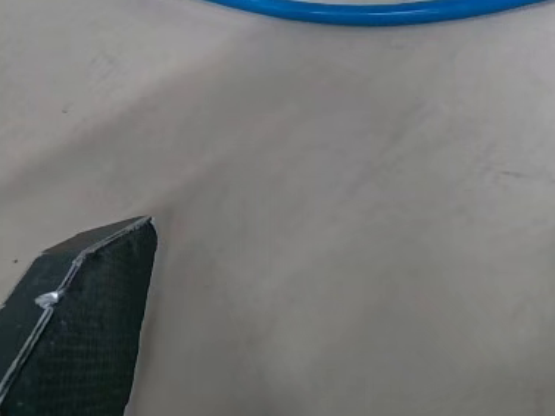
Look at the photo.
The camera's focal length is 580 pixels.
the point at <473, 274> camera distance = 10.0 cm
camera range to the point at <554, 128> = 11.2 cm
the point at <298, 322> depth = 9.9 cm
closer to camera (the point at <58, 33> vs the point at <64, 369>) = the point at <64, 369>
